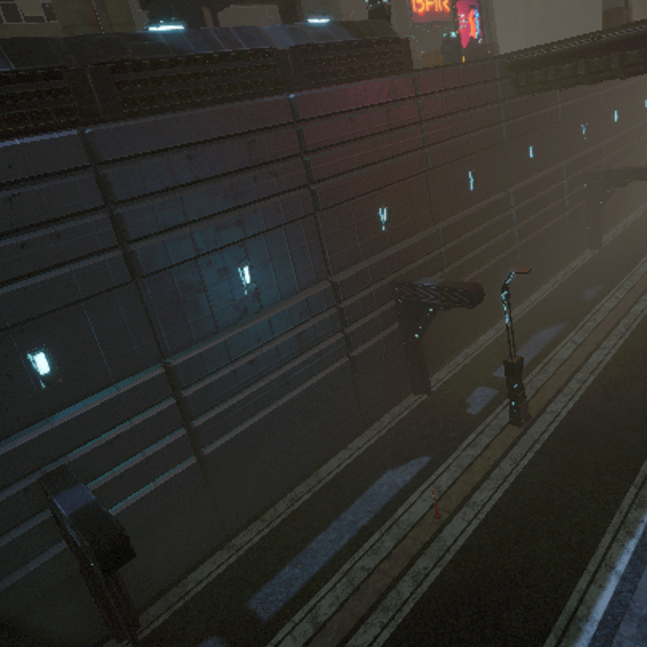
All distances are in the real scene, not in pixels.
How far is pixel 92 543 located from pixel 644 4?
51321 millimetres

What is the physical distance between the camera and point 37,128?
11.4 m

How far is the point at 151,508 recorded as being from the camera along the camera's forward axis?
14.2 metres

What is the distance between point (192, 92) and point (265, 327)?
22.5ft

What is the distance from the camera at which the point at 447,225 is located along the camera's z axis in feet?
68.1

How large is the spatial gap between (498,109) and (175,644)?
2262 centimetres

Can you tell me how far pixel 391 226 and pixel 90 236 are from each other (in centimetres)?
1052

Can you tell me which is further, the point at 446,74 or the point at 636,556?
the point at 446,74

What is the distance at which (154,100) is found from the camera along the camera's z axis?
13064mm

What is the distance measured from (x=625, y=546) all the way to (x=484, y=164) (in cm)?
1605

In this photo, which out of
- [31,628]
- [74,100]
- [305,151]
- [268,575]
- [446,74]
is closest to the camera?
[74,100]

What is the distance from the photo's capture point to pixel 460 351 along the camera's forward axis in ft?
75.2

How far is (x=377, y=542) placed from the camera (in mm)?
14591

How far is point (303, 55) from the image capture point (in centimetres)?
1558

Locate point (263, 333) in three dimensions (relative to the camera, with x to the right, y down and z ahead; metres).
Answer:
(-1.72, 0.23, 15.58)

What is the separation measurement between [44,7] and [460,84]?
1691 cm

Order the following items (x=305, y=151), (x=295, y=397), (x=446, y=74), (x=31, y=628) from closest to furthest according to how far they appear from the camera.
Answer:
(x=31, y=628), (x=305, y=151), (x=295, y=397), (x=446, y=74)

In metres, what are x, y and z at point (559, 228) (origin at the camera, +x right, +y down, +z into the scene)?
(13.43, -5.45, 27.59)

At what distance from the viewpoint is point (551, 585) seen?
12087mm

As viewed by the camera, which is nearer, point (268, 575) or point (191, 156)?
point (191, 156)

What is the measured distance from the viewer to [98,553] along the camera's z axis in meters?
9.70

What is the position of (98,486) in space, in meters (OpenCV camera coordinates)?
(-5.30, 3.79, 13.20)

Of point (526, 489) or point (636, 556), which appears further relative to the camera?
point (526, 489)
